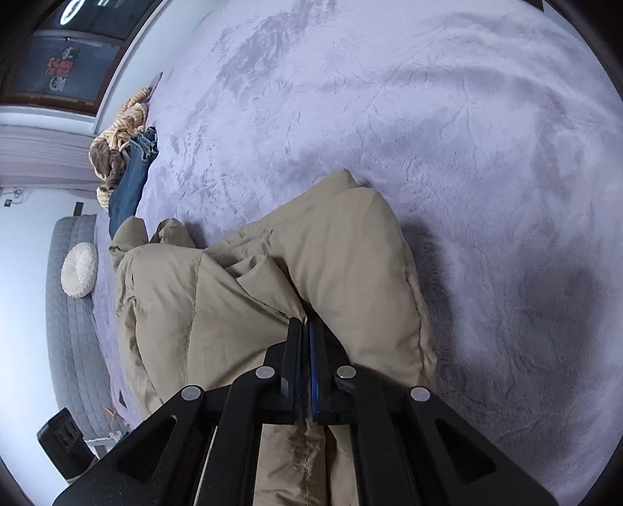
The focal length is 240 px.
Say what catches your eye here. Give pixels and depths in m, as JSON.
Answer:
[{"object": "sleeve", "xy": [361, 249], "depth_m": 0.097}]

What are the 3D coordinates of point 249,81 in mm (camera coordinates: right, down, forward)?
(-77, -253, 254)

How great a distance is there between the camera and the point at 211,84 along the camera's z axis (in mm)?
331

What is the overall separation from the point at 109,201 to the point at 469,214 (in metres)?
1.02

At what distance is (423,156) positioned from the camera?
114 millimetres

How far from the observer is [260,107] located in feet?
0.76

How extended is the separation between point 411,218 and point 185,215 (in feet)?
1.02

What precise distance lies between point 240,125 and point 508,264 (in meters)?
0.30

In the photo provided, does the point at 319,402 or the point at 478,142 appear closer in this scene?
the point at 319,402

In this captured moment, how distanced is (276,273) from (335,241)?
0.04 meters

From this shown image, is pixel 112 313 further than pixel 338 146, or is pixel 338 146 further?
pixel 112 313

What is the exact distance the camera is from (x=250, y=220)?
0.22 m

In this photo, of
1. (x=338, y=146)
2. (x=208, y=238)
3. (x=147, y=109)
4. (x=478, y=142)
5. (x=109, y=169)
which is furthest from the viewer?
(x=147, y=109)

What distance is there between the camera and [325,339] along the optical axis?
99mm

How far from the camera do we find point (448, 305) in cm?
10.5

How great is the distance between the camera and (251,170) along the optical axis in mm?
229

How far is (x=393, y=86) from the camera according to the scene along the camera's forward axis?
0.407 ft

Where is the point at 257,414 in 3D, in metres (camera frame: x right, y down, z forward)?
(-0.015, 0.045, 0.062)
